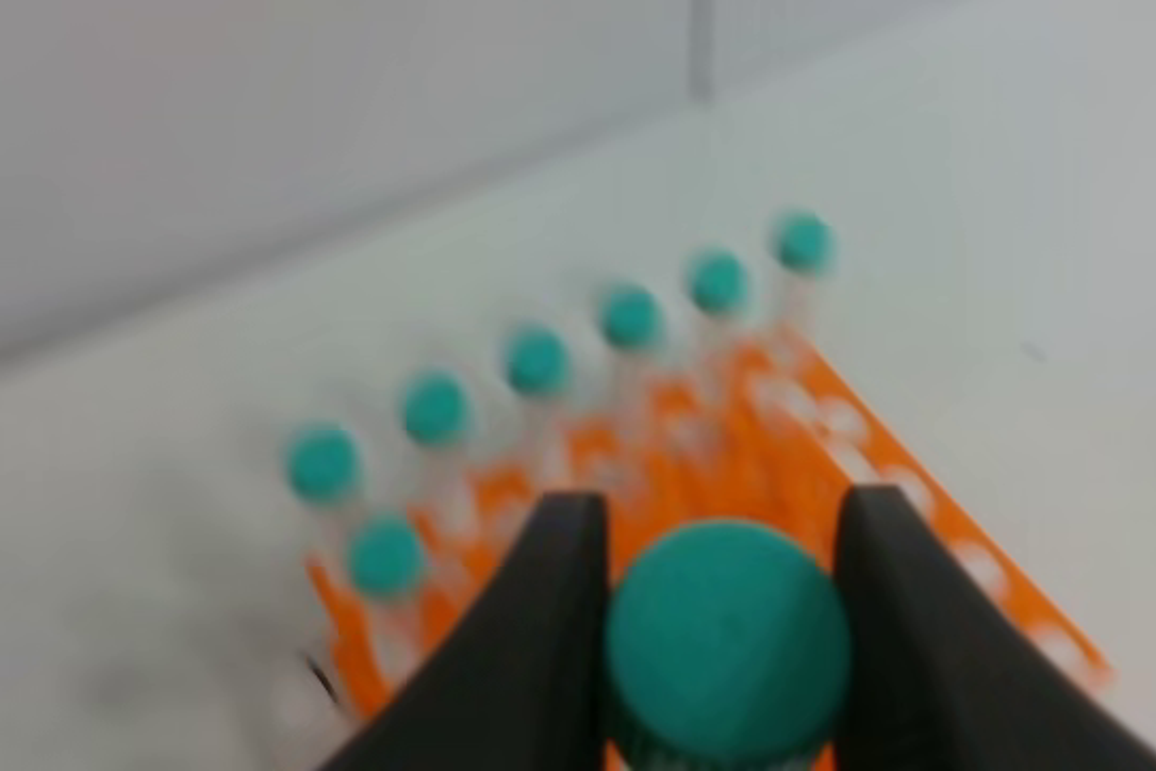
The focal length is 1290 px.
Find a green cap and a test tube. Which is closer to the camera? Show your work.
Green cap: pixel (729, 631), depth ≈ 10.5 cm
Test tube: pixel (388, 567), depth ≈ 36.6 cm
Comparison: 10.5 < 36.6
Closer to the camera: green cap
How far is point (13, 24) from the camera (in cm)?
43.8
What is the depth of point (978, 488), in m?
0.528
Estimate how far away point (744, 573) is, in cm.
11.0
